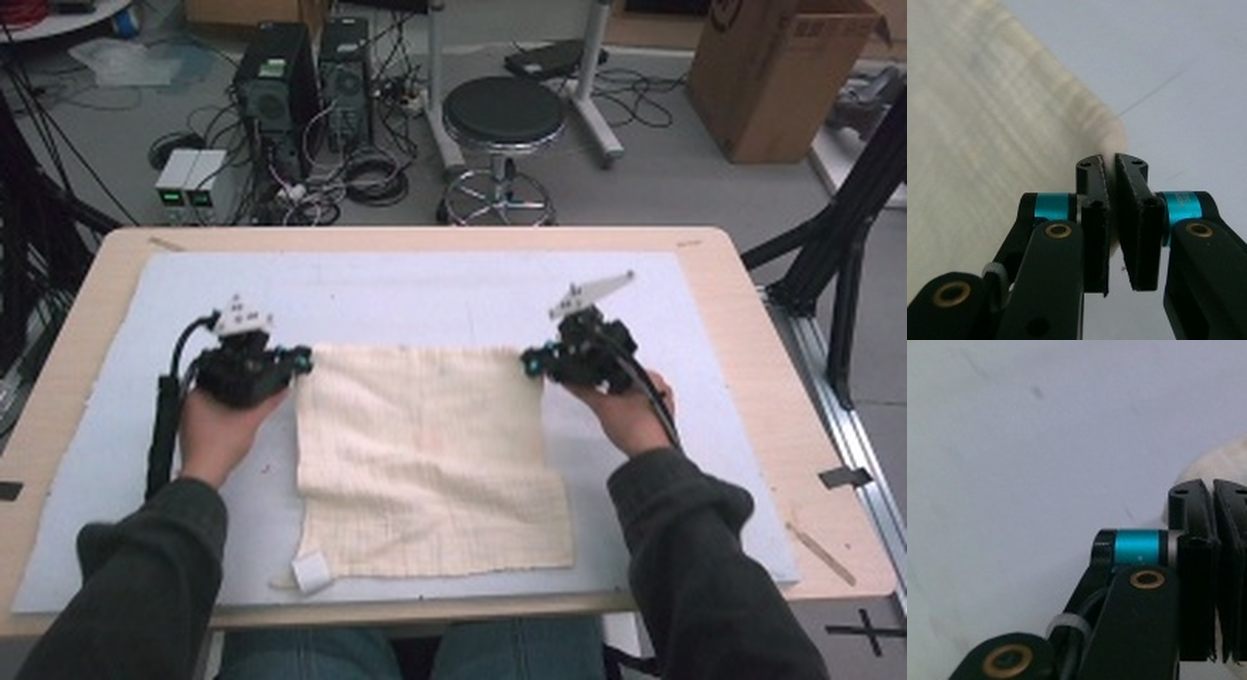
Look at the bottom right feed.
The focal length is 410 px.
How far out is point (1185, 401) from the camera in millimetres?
230

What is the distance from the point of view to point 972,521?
0.20 meters

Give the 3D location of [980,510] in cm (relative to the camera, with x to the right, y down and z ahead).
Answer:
(-4.3, 0.0, 20.3)

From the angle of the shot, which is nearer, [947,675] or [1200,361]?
[947,675]

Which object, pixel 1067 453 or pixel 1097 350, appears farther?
pixel 1097 350

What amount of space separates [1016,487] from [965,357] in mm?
115

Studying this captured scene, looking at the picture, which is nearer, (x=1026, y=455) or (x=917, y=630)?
(x=917, y=630)

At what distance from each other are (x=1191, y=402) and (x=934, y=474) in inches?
5.59

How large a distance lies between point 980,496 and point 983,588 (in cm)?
4.8

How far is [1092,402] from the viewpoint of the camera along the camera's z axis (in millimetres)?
238

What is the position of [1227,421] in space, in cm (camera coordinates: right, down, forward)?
(8.4, -5.0, 21.7)

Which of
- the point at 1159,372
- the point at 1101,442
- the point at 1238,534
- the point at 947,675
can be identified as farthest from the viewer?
the point at 1159,372

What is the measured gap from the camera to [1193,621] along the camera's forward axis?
0.262 feet

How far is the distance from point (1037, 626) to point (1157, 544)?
0.09 metres

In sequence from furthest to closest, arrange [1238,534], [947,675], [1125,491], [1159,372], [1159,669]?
[1159,372], [1125,491], [947,675], [1238,534], [1159,669]

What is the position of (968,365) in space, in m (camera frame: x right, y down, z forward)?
(-0.065, -0.090, 0.270)

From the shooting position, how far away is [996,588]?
0.585 feet

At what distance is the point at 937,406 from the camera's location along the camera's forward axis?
249mm

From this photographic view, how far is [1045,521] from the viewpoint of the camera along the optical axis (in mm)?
195

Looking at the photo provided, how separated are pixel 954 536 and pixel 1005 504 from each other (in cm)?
2.5

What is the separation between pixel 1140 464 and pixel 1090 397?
2.37 inches

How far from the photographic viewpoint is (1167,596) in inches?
2.64

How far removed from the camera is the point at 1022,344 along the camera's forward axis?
277mm
